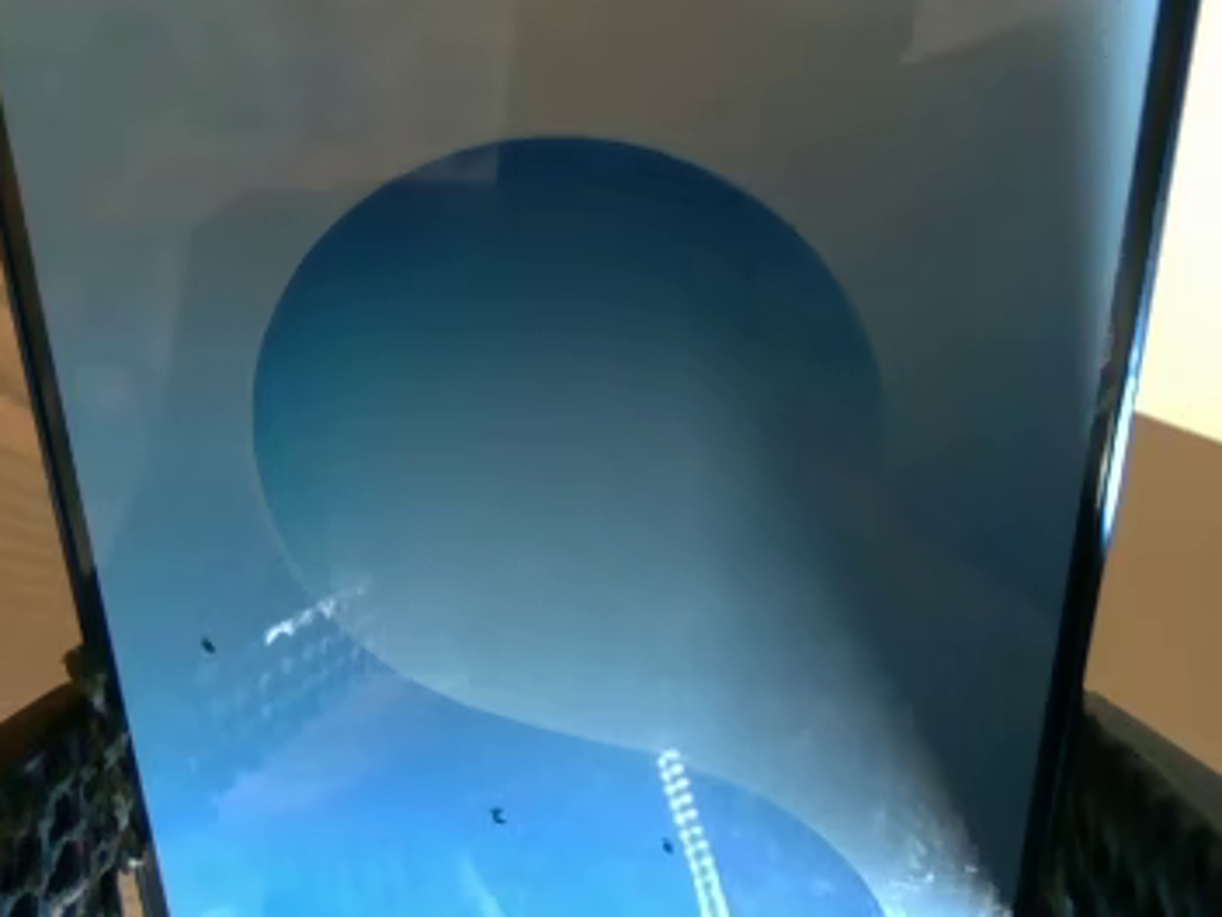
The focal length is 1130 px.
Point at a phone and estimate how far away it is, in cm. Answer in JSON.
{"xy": [574, 74], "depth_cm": 6.9}
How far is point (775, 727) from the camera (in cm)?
8.4
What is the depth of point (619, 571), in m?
0.080
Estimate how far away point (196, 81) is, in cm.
7.0
